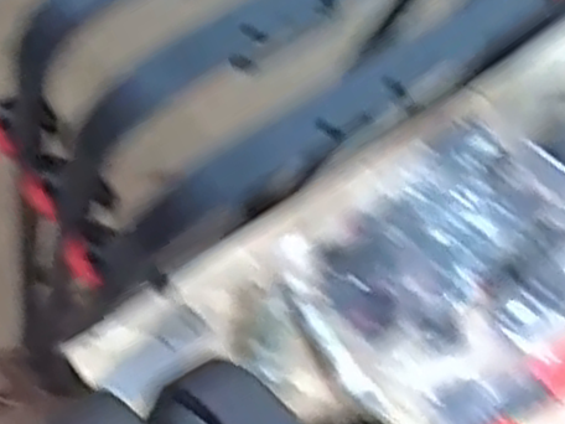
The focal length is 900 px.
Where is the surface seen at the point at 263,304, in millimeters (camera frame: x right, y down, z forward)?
(-16, 74, 739)

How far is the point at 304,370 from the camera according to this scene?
2.414ft

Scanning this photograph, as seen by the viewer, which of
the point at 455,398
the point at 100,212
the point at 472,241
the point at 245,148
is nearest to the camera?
the point at 245,148

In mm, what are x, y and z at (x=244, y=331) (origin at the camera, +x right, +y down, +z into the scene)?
(-31, 96, 739)

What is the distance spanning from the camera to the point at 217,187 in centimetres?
49.3

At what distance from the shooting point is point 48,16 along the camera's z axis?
1.689ft

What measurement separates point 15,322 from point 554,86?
3.077 feet

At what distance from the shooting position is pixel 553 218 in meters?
0.813

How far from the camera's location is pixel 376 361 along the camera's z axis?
0.766 metres

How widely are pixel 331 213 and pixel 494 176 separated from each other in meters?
0.161

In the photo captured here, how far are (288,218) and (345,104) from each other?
12.24 inches

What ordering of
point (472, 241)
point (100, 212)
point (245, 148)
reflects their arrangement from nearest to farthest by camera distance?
1. point (245, 148)
2. point (100, 212)
3. point (472, 241)

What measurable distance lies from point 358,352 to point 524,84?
321mm

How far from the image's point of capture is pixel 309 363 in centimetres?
73.6

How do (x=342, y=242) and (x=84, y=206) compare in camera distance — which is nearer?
(x=84, y=206)

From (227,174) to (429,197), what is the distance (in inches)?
14.16

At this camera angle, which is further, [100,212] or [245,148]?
[100,212]

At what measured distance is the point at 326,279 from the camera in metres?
0.759

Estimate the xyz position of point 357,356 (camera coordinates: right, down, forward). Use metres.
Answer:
(0.059, 0.116, 0.761)

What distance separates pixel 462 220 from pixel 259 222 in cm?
17.5

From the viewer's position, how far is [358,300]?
29.69 inches

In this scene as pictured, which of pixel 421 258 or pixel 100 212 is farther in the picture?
pixel 421 258

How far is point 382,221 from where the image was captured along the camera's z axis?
2.597 ft
